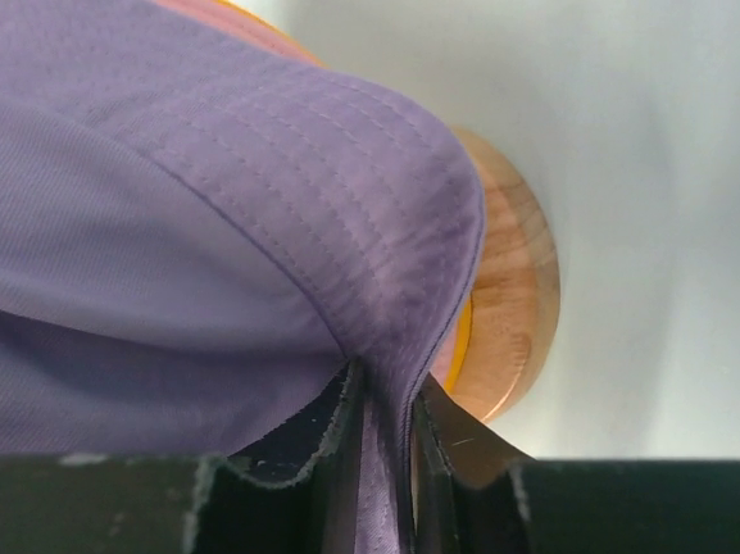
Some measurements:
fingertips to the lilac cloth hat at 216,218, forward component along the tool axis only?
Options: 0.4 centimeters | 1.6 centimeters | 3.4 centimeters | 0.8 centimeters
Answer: 3.4 centimeters
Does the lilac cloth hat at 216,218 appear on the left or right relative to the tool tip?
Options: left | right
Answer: left
